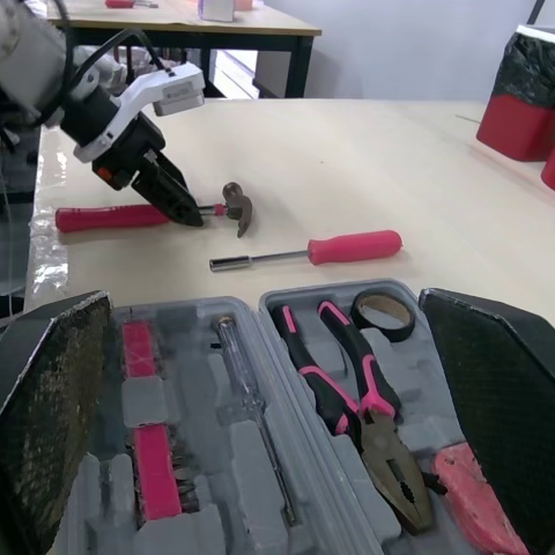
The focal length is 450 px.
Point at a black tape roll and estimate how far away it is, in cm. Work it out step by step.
Pixel: (374, 301)
Edge pixels: (354, 302), (414, 327)
Apparent size = √((414 - 354)² + (327 - 302)²) = 65 px
Actual size ≈ 4.2 cm
Distance from the camera = focal length × actual size / apparent size = 450 × 4.2 / 65 = 29.1 cm
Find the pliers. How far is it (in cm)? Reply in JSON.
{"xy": [365, 421], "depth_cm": 24.4}
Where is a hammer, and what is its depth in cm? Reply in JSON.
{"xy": [73, 220], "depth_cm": 39.4}
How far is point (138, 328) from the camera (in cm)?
28.5
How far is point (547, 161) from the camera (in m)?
0.559
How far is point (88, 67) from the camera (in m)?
0.327
